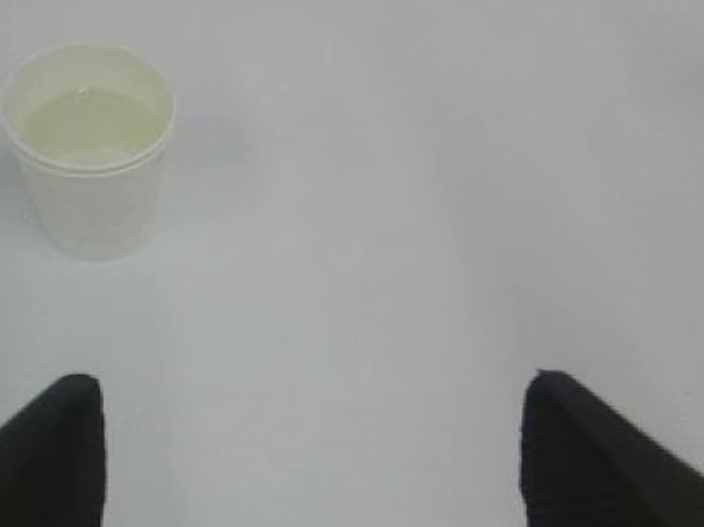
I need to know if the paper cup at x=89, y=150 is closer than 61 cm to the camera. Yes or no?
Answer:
yes
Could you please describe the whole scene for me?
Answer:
A small whitish cup holding a pale yellowish liquid stands on a plain, light grey surface at the upper left. Two dark gripper fingers reach in from the bottom corners, and the surface between them is empty.
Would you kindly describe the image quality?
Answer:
Soft and slightly blurry.
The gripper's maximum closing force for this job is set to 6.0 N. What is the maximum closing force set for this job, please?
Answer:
6.0 N
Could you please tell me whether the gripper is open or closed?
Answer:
It is open.
